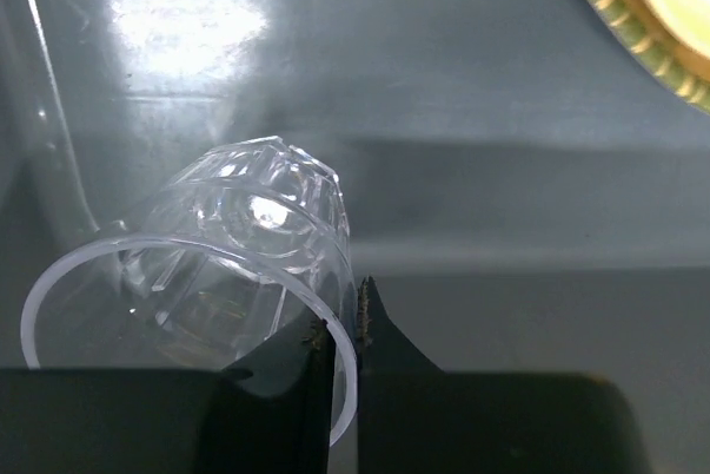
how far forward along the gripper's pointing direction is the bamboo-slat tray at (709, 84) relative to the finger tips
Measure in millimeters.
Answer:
88
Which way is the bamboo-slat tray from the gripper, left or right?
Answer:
right
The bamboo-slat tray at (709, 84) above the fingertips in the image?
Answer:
yes
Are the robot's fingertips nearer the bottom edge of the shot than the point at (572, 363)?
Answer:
no
